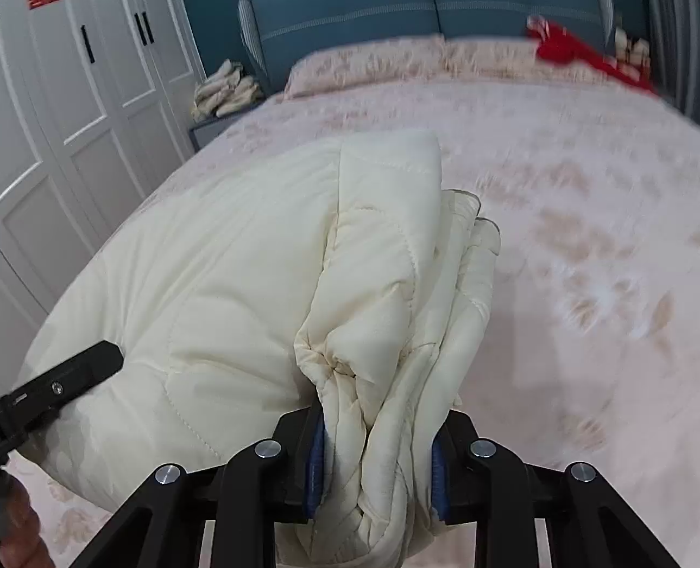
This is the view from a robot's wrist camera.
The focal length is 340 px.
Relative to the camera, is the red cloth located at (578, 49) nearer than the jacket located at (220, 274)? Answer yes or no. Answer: no
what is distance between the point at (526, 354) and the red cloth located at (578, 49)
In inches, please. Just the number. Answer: 58.1
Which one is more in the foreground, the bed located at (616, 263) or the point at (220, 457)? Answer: point at (220, 457)
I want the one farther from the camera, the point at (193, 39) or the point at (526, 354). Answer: point at (193, 39)
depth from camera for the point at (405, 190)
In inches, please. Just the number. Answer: 5.0
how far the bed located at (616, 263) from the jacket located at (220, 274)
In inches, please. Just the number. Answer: 14.0
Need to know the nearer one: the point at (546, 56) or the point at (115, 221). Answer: point at (546, 56)
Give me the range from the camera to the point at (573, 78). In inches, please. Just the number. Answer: 36.7
